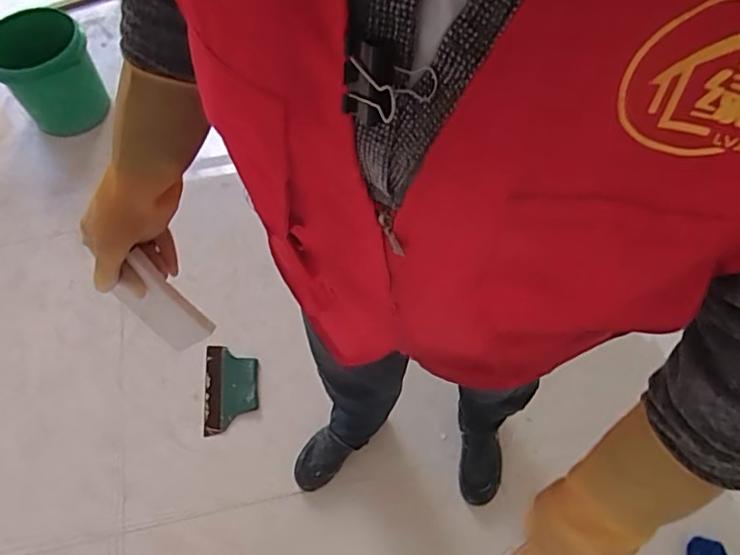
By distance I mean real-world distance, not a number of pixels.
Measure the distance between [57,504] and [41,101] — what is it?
1053mm

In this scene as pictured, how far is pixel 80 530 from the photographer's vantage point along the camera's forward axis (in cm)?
124.5

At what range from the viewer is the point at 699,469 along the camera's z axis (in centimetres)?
37.7

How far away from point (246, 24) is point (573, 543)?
49.3cm

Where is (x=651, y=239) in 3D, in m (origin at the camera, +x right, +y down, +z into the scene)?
(0.118, -0.016, 0.241)

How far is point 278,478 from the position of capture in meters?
1.264

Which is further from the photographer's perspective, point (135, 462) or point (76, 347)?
point (76, 347)

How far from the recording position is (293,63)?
9.48 inches

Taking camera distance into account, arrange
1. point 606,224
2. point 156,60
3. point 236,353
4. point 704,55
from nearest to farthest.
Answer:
point 704,55, point 606,224, point 156,60, point 236,353

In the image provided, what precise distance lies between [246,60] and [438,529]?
3.811 ft

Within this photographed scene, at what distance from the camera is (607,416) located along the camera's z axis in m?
1.312

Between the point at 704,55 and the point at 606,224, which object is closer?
the point at 704,55

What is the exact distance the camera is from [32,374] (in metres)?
1.437

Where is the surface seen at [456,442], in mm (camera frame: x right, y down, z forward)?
(196, 374, 1300)

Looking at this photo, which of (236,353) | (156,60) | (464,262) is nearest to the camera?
(464,262)

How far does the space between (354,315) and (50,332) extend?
124.6 cm

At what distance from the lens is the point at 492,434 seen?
1.264 meters

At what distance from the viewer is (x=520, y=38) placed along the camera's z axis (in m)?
0.197

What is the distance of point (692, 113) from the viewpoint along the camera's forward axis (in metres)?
0.202

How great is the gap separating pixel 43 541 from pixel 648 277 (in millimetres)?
1405

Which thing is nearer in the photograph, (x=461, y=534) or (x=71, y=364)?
(x=461, y=534)

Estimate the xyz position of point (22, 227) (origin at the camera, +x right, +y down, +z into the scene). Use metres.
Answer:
(-1.020, -0.148, 1.687)

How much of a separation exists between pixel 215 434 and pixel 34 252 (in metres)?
0.816
